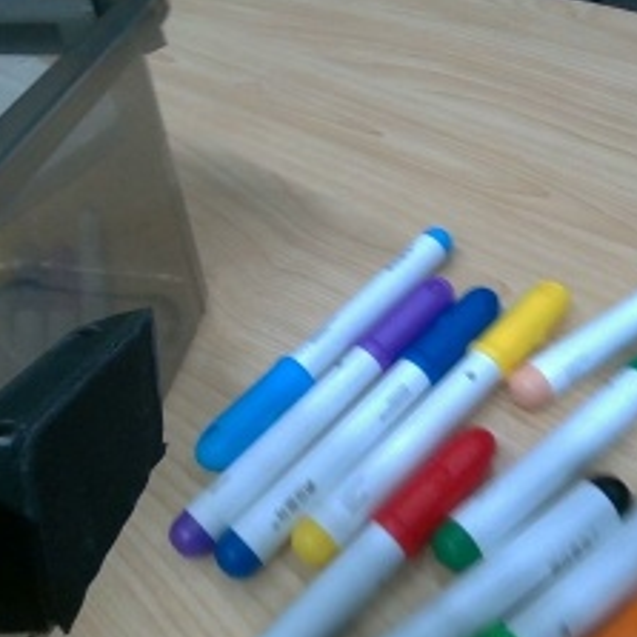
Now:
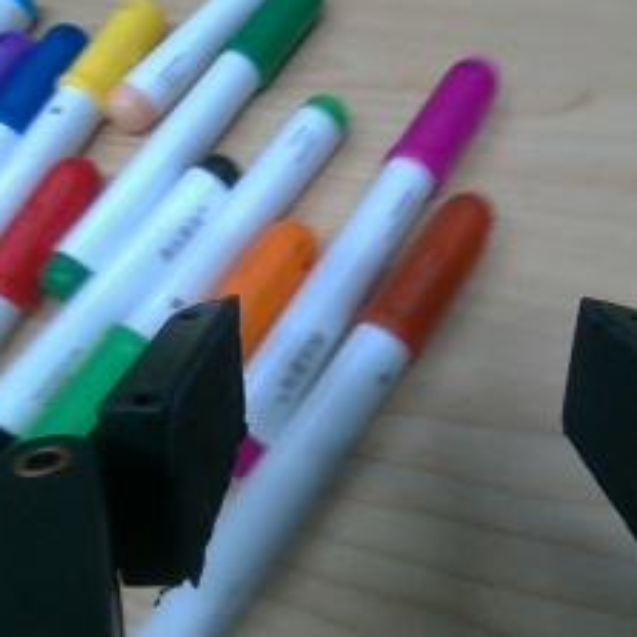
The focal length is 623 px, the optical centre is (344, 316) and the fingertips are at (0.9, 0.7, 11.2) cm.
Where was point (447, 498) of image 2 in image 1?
out of view
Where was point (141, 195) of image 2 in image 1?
[535, 491]
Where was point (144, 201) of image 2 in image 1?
[537, 497]
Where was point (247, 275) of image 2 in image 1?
out of view
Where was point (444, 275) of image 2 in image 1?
out of view
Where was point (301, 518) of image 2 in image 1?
out of view
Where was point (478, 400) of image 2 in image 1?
out of view
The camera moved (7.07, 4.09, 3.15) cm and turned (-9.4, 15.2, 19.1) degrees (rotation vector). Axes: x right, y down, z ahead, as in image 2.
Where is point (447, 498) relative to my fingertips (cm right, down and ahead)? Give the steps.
Same point in image 1: out of view, so can't triangulate
Depth ≈ 13.8 cm
Right of the camera = (x - centre x) × depth / focal length = (447 - 344) × 13.8 / 623 = 2.3 cm
Down from the camera = (y - centre y) × depth / focal length = (498 - 316) × 13.8 / 623 = 4.0 cm
From the fingertips = (right, down, depth) - fingertips = (2.3, 4.0, 13.8) - (0.9, 0.7, 11.2) = (1.4, 3.3, 2.6) cm
Between the fingers? no
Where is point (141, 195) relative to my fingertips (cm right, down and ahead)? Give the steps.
Same point in image 1: (535, 491)
Lens distortion: small
With the camera's turn undone = (535, 491) rotated by (9.4, -15.2, -19.1) degrees = (391, 340)
Parallax in x = 391 - 141 = 250 px
Pixels from centre = 391 - 344 = 47 px
Depth = (focal length × move right - pixels from centre × move ahead) / parallax = (623 × 7.07 - 47 × 3.15) / 250 = (4404.61 - 148.05) / 250 = 4256.56 / 250 = 17.0 cm
Right of the camera = (x - centre x) × depth / focal length = (141 - 344) × 17.0 / 623 = -5.5 cm
Down from the camera = (y - centre y) × depth / focal length = (195 - 316) × 17.0 / 623 = -3.3 cm
From the fingertips = (right, down, depth) - fingertips = (-5.5, -3.3, 17.0) - (0.9, 0.7, 11.2) = (-6.4, -4.0, 5.8) cm
Between the fingers? no
